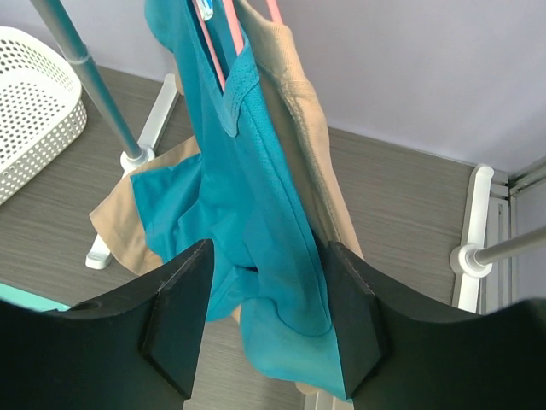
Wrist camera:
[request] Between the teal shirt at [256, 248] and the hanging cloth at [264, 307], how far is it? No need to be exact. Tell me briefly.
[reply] Roughly 59 millimeters in a straight line.
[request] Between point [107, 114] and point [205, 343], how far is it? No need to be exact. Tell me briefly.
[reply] Roughly 347 millimeters in a straight line.
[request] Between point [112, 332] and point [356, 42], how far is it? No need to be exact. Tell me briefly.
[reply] Roughly 503 millimeters in a straight line.
